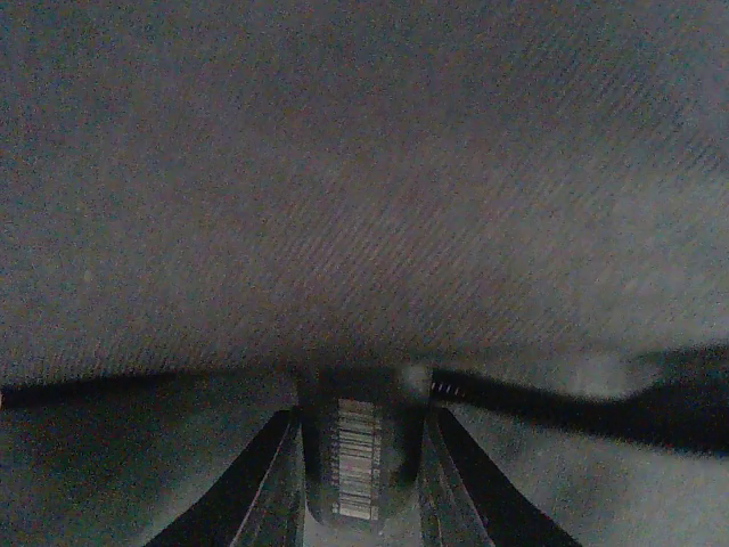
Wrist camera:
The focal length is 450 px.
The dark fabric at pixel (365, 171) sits 70 millimeters from the camera.
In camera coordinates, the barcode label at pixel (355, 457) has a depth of 72 millimeters.
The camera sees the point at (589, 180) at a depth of 67 millimeters.
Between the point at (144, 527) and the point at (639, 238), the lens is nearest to the point at (639, 238).
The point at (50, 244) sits 77 millimeters from the camera.
